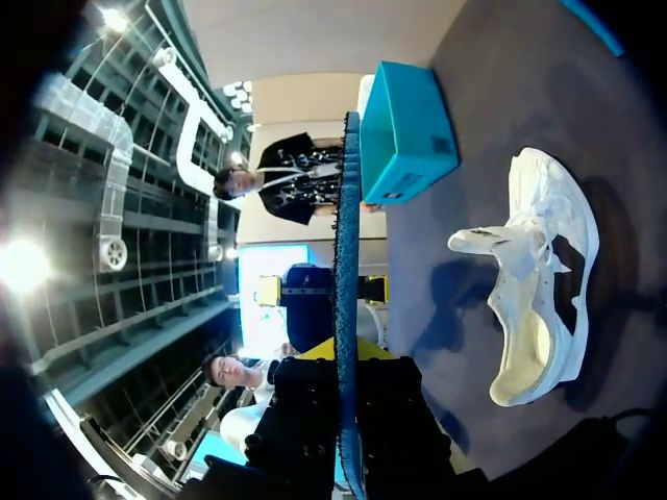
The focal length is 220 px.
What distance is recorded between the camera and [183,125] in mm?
3046

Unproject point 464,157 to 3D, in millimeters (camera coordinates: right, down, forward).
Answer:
(233, -198, 367)

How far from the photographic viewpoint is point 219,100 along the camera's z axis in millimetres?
3957

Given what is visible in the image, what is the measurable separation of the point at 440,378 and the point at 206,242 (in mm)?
6101

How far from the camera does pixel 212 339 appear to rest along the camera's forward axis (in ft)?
16.060

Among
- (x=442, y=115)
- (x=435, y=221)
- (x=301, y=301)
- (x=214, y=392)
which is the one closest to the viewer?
(x=301, y=301)

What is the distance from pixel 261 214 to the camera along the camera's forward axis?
202.2 centimetres

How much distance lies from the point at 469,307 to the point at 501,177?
0.255 meters

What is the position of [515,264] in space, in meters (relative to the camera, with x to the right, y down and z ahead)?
(0.118, 0.006, 0.122)

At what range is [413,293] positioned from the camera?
0.683 meters

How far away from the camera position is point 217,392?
4.385 meters

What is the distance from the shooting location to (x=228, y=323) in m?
5.661

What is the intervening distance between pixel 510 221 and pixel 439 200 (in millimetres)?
337

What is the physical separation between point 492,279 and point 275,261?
5.766 ft

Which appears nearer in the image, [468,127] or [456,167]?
[468,127]

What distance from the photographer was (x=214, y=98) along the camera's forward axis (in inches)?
149.61

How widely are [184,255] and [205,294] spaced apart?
54.81 inches

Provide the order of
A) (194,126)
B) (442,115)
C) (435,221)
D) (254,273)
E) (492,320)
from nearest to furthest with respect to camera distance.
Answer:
(492,320)
(442,115)
(435,221)
(254,273)
(194,126)

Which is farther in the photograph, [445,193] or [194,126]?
[194,126]

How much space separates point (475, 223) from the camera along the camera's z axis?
1.184 ft

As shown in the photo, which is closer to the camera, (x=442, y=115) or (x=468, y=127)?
(x=468, y=127)

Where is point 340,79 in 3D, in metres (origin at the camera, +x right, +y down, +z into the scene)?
(-0.078, -1.690, 1.602)

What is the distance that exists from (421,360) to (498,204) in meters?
0.515
